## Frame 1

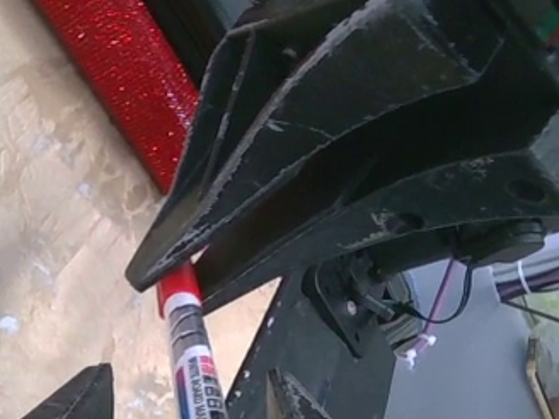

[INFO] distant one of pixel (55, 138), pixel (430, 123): Pixel (55, 138)
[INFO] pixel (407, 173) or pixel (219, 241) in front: Pixel (407, 173)
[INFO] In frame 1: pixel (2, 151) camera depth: 0.253 m
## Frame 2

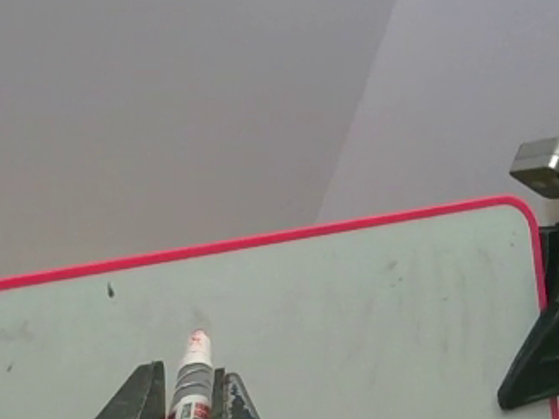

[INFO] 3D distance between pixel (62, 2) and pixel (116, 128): 0.147 m
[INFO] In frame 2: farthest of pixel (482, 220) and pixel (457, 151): Pixel (457, 151)
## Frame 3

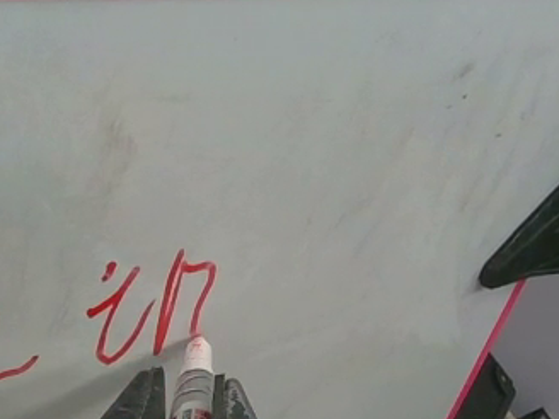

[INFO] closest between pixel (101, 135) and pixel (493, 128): Pixel (101, 135)
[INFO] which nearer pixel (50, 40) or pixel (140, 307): Pixel (50, 40)
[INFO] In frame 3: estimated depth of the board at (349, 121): 0.201 m
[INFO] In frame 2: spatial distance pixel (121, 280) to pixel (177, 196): 0.507 m
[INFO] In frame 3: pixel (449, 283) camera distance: 0.292 m
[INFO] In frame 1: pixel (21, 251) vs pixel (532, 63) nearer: Pixel (532, 63)
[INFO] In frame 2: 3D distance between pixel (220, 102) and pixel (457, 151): 0.330 m
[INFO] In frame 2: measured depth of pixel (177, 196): 0.836 m
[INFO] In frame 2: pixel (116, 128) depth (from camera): 0.726 m
